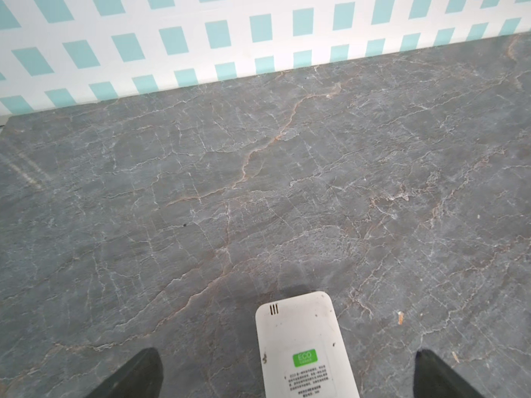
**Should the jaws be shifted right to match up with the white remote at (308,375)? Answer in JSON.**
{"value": true}

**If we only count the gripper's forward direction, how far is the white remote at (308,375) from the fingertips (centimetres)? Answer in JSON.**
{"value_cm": 3.8}

